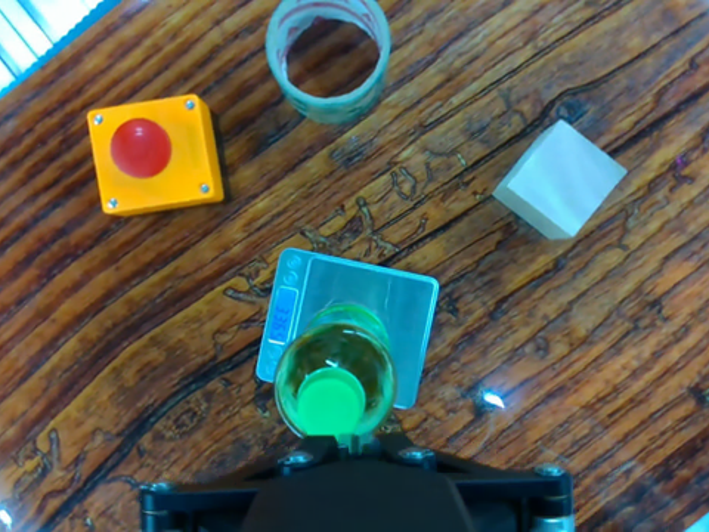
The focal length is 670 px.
Query: What's the range from the camera to the spot at pixel (288,407)? Round it. Spell it out.
Result: Thirty-three centimetres.
Query: What's the depth to the spot at pixel (9,277)? Round it. Spell it out.
Result: Fifty-three centimetres.
Query: Give me the range from the camera to the spot at pixel (618,36). Round it. Spell it out.
Result: Fifty-two centimetres.
